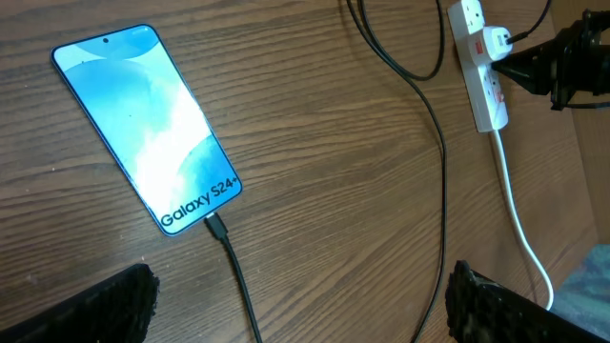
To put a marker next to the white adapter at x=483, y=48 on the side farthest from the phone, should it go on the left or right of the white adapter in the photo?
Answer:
right
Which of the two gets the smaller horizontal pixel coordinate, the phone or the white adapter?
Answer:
the phone
